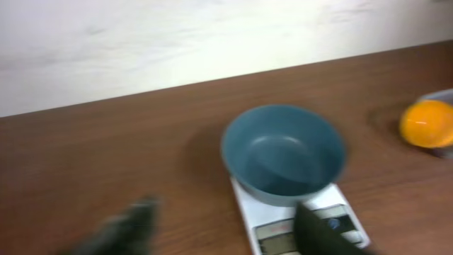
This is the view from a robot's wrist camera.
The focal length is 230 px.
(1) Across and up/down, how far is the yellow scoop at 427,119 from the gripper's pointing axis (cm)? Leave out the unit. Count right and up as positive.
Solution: 27.8, -5.6
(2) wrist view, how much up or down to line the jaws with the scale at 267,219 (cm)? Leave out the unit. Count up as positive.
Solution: -19.2
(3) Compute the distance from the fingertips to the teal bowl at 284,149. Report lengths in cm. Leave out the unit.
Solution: 32.0
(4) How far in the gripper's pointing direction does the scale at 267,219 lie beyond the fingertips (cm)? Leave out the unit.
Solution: 16.9
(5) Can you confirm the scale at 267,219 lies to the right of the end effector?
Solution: Yes
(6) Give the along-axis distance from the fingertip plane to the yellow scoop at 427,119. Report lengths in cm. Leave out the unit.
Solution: 21.9
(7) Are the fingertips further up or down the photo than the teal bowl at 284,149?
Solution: Down
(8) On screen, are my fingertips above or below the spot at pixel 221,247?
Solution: Above
